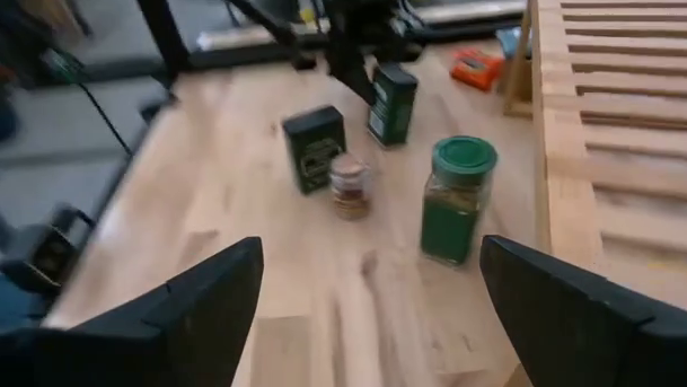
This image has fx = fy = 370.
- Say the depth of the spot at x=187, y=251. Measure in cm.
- 35.6 cm
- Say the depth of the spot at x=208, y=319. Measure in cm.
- 7.2 cm
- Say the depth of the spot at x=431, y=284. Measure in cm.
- 30.9 cm
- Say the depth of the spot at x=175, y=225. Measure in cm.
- 38.2 cm
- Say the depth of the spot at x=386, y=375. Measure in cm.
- 25.9 cm
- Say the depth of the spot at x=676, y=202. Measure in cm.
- 14.0 cm
